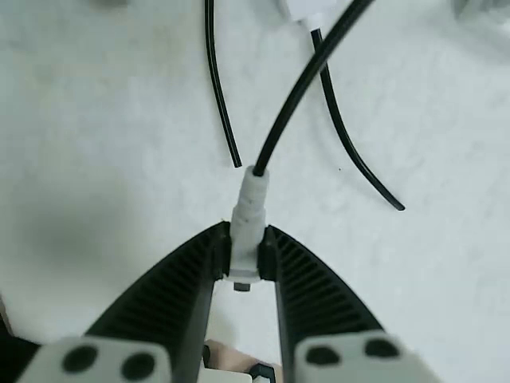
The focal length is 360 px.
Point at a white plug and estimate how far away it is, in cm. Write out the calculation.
Pixel: (251, 195)
Edge pixels: (230, 223), (266, 227)
Span in the image = sqrt((266 - 230)**2 + (227 - 223)**2) = 36 px
Physical span ~ 1.3 cm
Distance = focal length * physical span / span in the image = 360 * 1.3 / 36 = 13.0 cm
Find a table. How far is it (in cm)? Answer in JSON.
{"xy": [96, 120], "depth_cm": 22.2}
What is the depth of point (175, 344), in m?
0.080
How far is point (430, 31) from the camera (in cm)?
20.6
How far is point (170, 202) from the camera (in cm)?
23.9
